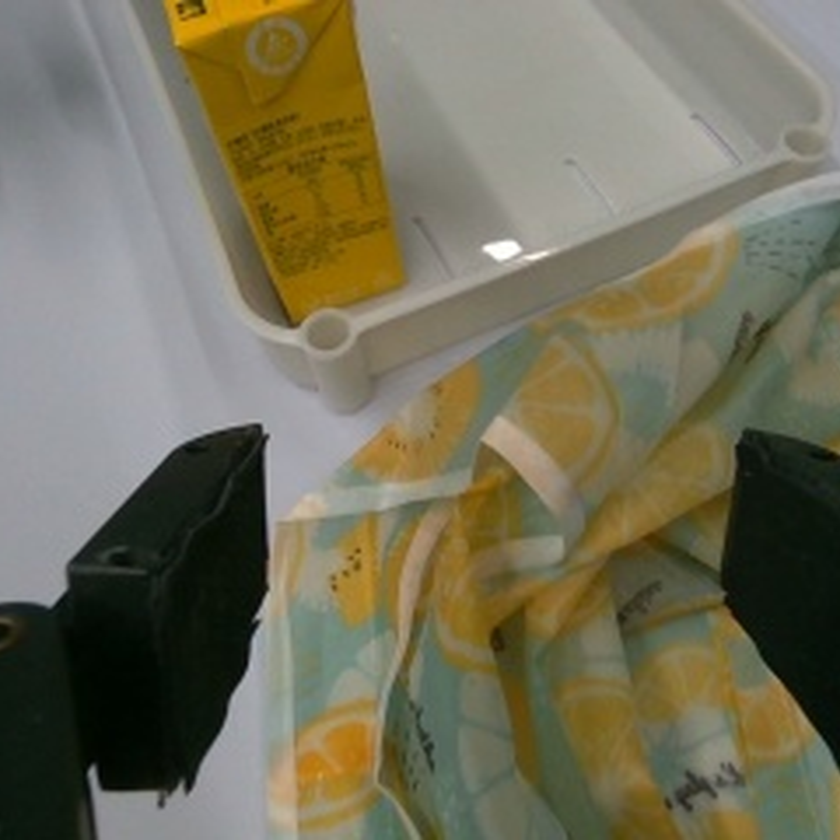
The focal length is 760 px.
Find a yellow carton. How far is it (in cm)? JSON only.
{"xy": [271, 54], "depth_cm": 17.8}
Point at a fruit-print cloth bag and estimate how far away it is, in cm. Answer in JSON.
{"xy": [523, 691], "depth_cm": 15.9}
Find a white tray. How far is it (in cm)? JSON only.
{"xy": [589, 124], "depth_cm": 30.2}
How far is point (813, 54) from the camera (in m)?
0.31
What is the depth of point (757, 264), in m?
0.18
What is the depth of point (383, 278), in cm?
25.7
